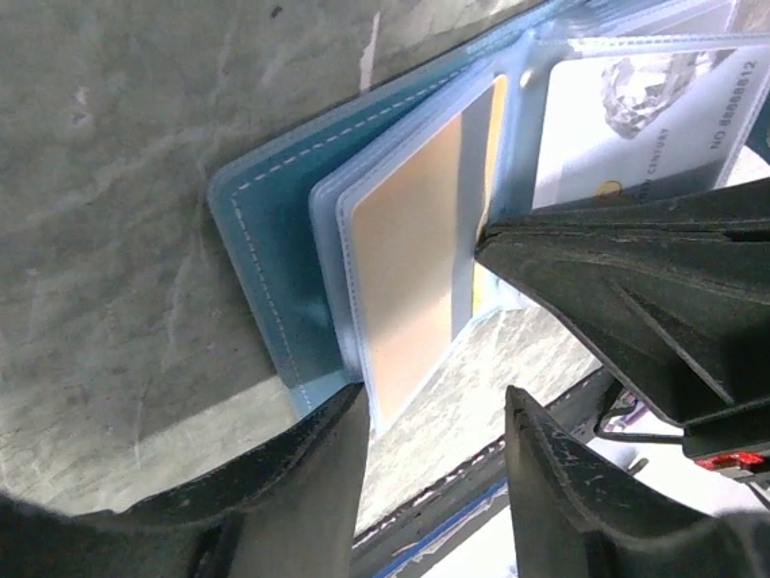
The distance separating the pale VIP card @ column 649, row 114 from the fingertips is 8.9 cm.
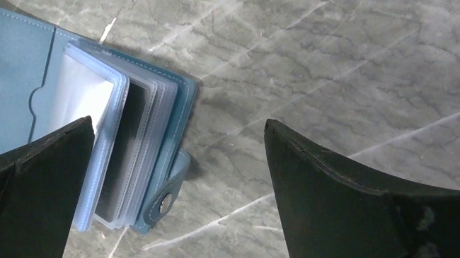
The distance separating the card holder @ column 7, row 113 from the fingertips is 13.7 cm.
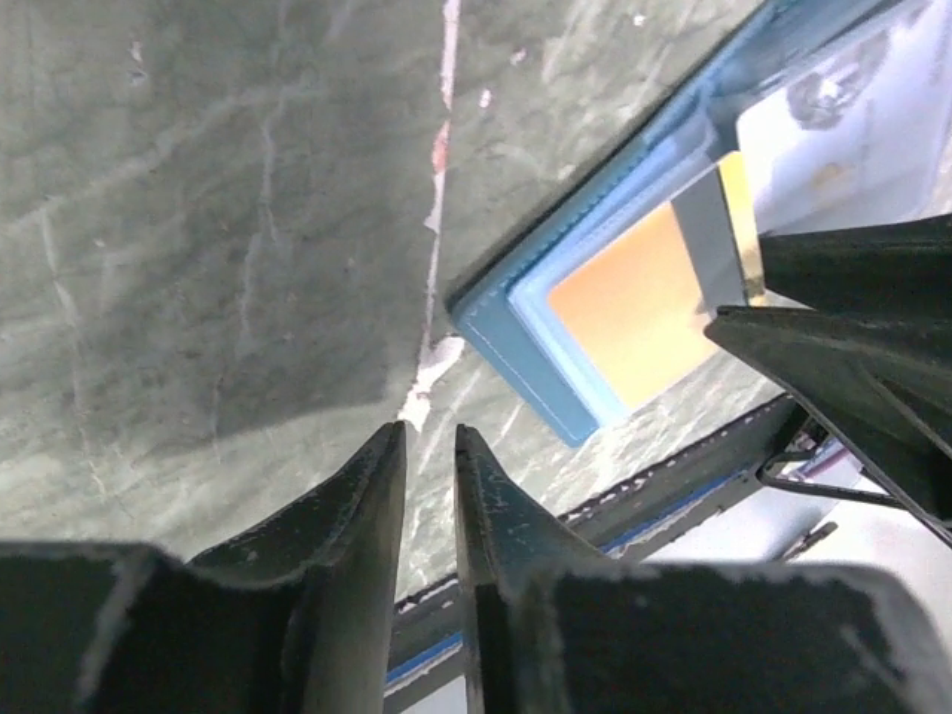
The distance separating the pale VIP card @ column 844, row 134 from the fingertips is 12.3 cm.
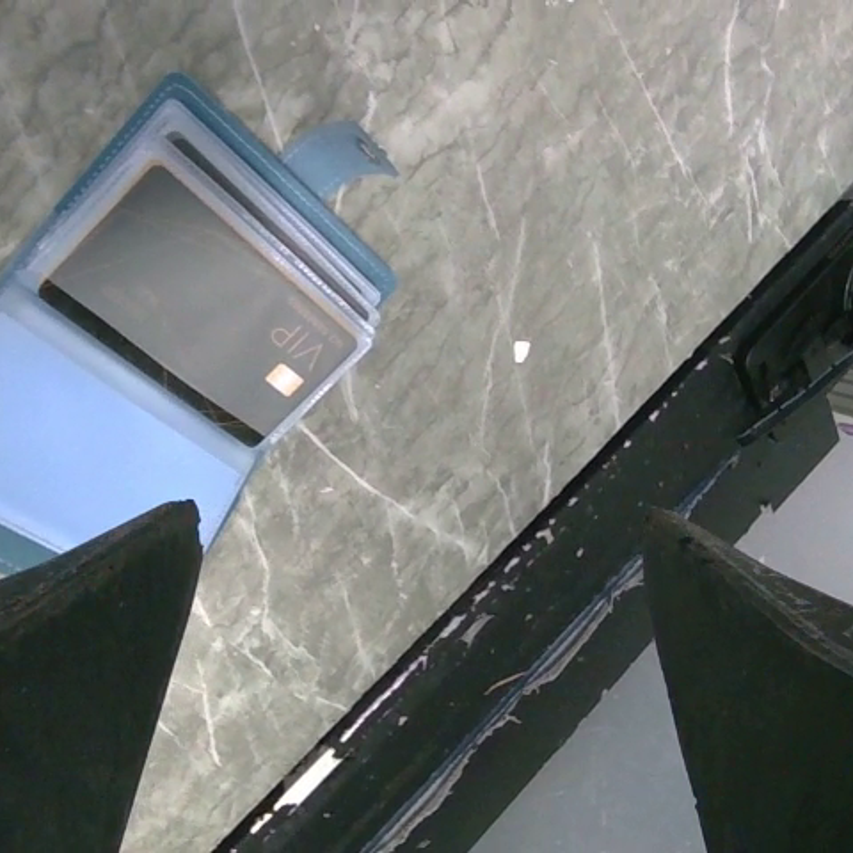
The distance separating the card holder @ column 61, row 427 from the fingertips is 13.9 cm.
